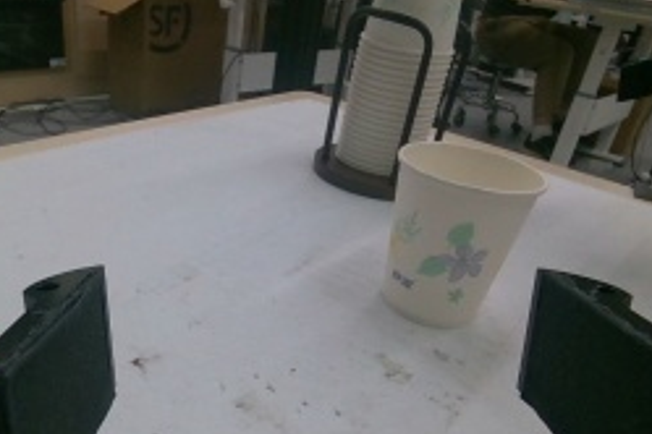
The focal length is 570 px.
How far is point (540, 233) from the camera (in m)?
0.430
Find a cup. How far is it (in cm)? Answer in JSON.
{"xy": [470, 189], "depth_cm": 25.5}
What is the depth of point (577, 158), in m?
2.651
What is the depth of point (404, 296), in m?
0.303
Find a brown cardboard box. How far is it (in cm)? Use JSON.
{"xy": [168, 19], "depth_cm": 244.5}
